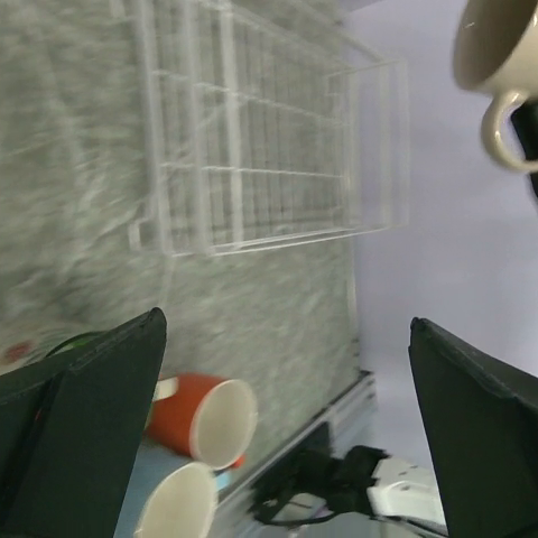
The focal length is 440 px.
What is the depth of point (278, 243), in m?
0.643
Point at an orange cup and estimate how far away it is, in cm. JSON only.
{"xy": [207, 437], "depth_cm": 43.1}
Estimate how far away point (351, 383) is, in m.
0.856
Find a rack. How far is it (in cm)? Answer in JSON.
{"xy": [262, 94], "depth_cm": 60.0}
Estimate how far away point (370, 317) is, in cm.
90.3
